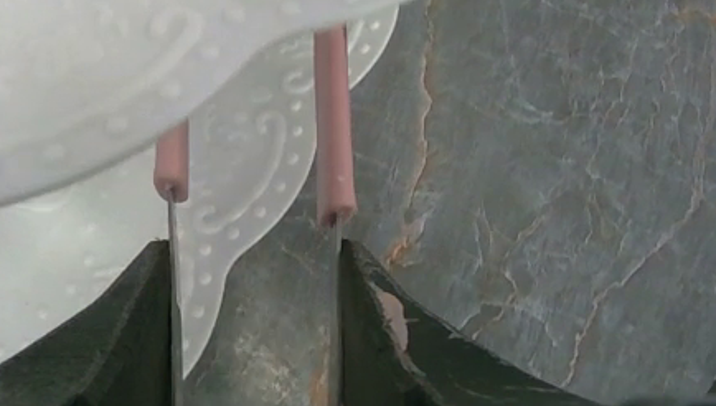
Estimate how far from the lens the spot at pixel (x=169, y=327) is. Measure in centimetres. 11.9 centimetres
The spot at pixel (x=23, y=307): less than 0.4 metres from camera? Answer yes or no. yes
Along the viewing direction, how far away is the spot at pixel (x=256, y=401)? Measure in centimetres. 21.7 centimetres
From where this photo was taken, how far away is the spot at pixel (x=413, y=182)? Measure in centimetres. 24.6 centimetres
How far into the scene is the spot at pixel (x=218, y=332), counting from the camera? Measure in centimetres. 21.6 centimetres
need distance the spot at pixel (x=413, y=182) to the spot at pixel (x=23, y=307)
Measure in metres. 0.130 metres
